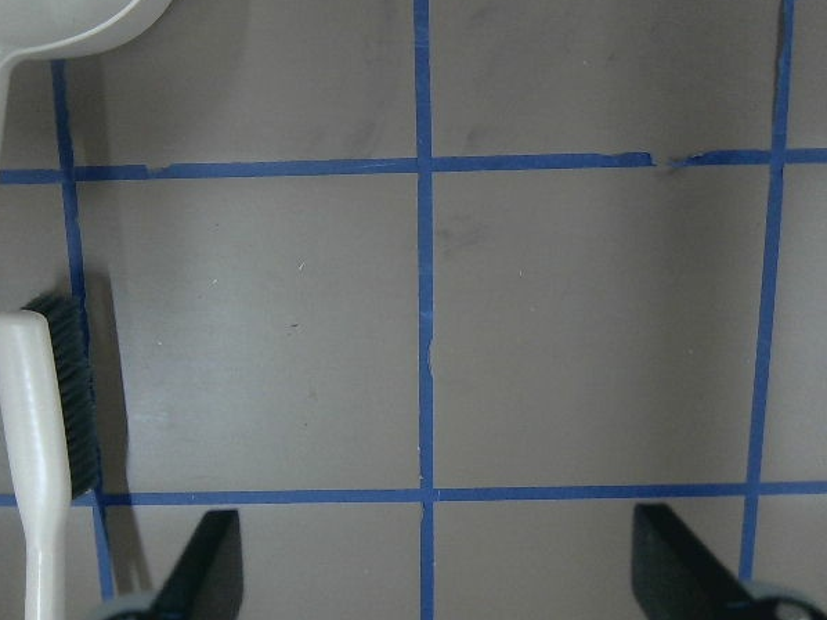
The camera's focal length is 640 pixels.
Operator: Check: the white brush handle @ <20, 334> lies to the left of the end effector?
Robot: Yes.
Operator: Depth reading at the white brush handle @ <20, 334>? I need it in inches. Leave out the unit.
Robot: 15.6
